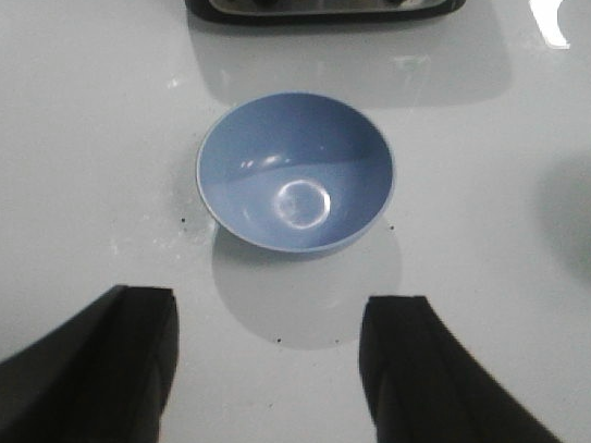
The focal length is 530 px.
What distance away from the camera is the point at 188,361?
0.35 m

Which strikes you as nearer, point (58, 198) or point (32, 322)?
point (32, 322)

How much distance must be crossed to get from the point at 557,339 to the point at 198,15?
394 millimetres

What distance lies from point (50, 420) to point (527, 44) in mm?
525

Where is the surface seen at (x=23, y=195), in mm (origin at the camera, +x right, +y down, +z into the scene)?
(-211, -20, 408)

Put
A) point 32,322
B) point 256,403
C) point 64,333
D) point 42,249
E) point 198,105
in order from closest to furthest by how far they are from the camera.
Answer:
point 64,333 → point 256,403 → point 32,322 → point 42,249 → point 198,105

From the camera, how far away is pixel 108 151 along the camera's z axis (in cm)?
43.1

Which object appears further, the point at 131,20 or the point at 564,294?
the point at 131,20

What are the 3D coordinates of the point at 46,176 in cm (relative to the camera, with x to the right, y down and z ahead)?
(-19.8, -3.5, 41.7)

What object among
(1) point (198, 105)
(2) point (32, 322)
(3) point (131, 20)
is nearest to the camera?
(2) point (32, 322)

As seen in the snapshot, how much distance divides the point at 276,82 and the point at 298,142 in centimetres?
8.3

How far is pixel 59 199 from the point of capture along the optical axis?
0.41 metres

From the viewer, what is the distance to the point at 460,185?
0.42m

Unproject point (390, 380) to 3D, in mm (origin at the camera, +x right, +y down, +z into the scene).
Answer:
(16, 26, 90)

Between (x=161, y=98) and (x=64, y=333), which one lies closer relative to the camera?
(x=64, y=333)

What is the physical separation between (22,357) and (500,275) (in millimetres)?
352

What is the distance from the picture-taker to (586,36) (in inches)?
19.78

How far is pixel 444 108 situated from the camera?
459 millimetres

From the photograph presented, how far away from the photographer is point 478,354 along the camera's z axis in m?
0.35

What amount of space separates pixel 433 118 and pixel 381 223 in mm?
114

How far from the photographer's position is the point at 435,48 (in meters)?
0.49

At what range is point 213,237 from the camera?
39.6 cm

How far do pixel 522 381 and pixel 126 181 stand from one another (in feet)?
1.03
